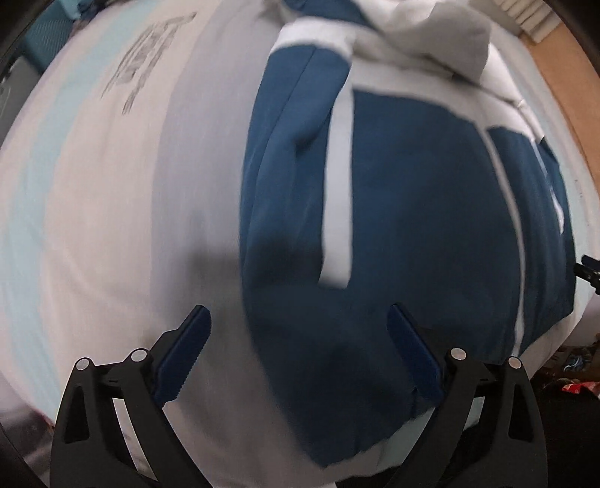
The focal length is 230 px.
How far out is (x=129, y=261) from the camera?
12.1 cm

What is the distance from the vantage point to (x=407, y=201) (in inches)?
5.66

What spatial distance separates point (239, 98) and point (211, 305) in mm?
155

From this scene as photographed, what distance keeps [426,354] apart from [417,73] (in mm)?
258

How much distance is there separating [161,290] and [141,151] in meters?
0.103

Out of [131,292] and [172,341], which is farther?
[131,292]

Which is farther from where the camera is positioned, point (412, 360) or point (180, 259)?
point (180, 259)

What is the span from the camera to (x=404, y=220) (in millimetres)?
143

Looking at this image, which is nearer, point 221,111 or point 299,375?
point 299,375

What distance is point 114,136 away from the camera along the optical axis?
0.129m

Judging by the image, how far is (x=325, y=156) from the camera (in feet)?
0.481

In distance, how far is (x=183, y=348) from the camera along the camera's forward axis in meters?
0.079

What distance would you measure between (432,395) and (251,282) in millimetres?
107

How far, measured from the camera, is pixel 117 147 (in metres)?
0.128

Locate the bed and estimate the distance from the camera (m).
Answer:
(112, 210), 0.122 m

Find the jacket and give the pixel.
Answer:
[412,225]

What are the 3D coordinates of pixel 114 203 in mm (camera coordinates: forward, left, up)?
(123, 131, 31)

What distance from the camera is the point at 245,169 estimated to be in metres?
0.137

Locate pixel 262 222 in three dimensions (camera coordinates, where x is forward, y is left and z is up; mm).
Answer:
(131, 21, 14)
